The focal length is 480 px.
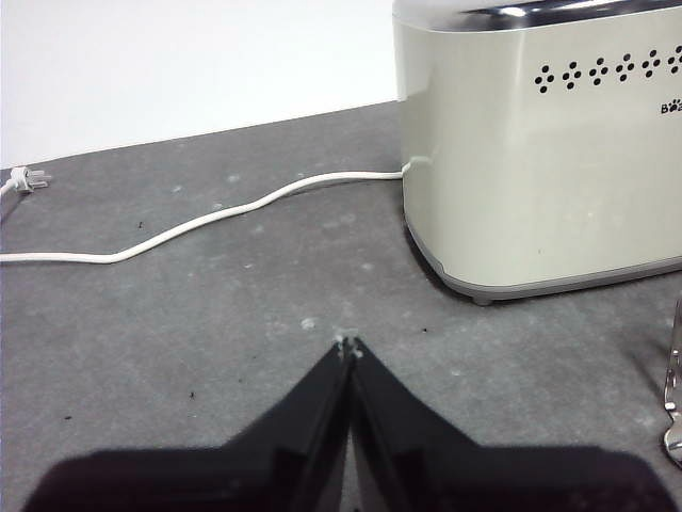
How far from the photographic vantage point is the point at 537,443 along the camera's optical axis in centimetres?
23.5

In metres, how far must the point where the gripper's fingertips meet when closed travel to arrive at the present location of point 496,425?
0.15

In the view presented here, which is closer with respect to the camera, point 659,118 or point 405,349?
point 659,118

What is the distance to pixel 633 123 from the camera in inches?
9.62

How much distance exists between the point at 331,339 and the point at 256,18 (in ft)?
1.79

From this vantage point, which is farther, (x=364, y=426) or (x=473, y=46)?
(x=473, y=46)

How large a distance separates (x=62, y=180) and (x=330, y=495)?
668 mm

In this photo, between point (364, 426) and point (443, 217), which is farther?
point (443, 217)

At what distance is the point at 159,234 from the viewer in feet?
1.56

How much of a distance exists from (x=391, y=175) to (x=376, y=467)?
44.7cm

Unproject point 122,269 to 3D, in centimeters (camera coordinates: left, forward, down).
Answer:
(19.8, 42.4, 1.1)

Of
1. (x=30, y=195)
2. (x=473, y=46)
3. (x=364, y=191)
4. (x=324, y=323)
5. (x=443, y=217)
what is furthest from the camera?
(x=30, y=195)

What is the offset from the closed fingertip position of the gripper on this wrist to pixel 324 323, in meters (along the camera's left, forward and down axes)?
(0.017, 0.196, 0.019)

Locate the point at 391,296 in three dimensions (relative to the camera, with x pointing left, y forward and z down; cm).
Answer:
(-3.0, 34.6, 2.8)

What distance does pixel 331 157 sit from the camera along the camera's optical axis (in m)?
0.59

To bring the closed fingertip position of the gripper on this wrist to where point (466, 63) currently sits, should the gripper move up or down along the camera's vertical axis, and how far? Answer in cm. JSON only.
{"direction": "up", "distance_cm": 12.0}

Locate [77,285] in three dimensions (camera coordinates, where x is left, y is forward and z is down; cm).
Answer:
(22.9, 41.1, 2.4)

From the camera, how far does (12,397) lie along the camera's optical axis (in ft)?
1.01

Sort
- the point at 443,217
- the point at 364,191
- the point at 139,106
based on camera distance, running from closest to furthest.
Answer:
the point at 443,217 < the point at 364,191 < the point at 139,106

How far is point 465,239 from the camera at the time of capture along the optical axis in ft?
0.95

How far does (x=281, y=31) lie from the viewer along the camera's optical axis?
695 millimetres

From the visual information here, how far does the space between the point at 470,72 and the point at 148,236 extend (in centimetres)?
35.4

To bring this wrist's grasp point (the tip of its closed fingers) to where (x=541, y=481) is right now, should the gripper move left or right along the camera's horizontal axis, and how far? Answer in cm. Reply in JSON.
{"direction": "right", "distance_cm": 2.1}

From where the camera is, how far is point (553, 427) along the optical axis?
0.24m

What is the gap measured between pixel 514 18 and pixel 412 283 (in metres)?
0.19

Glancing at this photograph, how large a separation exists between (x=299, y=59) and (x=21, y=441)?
0.61 metres

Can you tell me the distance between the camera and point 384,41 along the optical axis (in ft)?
2.39
